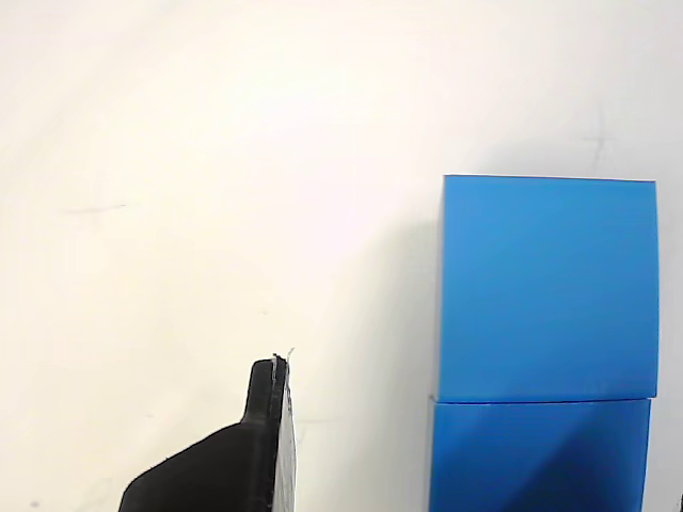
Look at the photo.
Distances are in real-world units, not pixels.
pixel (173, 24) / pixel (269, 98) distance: 4.8cm
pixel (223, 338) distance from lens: 22.1cm
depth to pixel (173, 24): 23.9cm
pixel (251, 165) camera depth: 22.8cm
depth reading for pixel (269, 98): 23.2cm
